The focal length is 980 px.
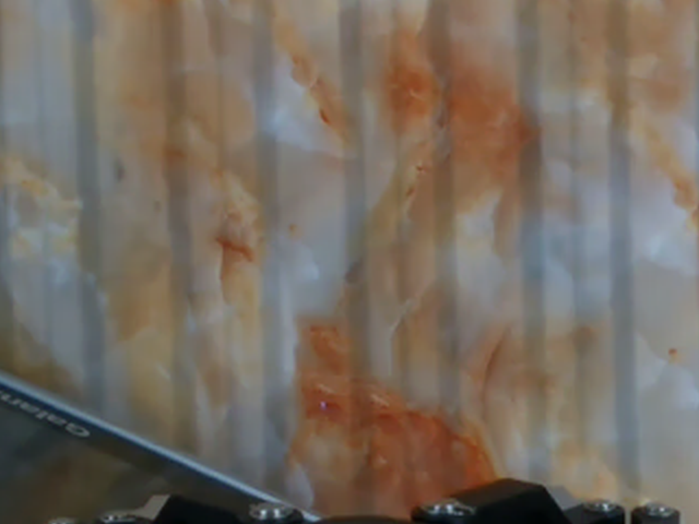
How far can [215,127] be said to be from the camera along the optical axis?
0.45m

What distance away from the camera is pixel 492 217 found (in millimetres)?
452

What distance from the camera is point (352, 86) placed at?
449 mm

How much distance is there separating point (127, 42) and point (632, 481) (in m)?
0.31

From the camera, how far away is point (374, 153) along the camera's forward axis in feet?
1.48

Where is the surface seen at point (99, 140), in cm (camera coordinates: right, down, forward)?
(-11.4, -5.5, 44.9)

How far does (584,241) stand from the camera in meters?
0.45

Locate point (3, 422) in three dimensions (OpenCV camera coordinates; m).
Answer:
(-0.157, 0.073, 0.453)

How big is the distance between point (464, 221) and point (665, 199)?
0.305 ft

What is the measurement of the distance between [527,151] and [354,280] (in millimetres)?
99

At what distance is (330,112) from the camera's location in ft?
1.48

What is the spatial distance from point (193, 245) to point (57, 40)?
111 millimetres

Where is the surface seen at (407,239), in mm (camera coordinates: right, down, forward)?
(27, -11, 452)

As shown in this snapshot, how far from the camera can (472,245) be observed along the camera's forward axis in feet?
1.48

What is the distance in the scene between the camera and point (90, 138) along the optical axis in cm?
44.9

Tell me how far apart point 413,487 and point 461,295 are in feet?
0.30

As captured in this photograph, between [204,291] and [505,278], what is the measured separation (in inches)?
5.46

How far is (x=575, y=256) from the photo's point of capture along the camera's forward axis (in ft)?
1.48
